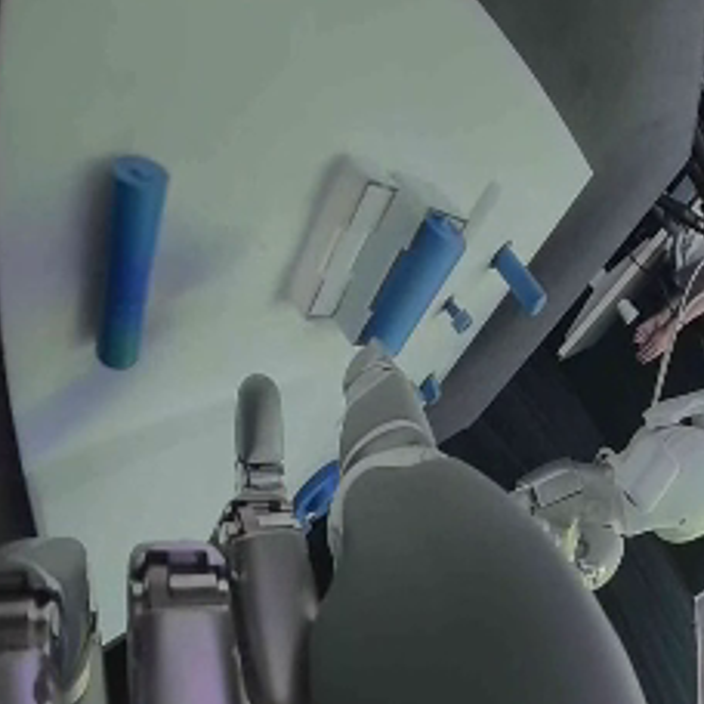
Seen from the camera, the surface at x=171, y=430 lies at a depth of 18 centimetres.
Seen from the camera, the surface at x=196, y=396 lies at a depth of 18 centimetres.
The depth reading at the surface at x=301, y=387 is 24 centimetres.
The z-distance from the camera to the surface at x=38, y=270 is 9 centimetres.
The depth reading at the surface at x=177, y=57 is 9 centimetres.
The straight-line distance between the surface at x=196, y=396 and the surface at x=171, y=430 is 2 centimetres.
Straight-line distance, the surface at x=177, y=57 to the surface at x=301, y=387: 16 centimetres.
